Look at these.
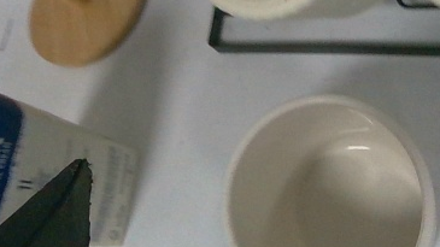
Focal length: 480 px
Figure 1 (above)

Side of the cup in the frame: right.
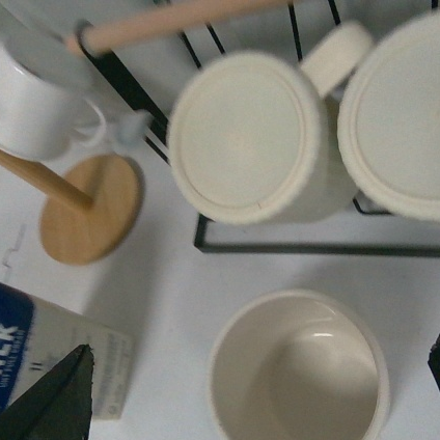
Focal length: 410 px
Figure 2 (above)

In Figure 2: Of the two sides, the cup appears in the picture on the right.
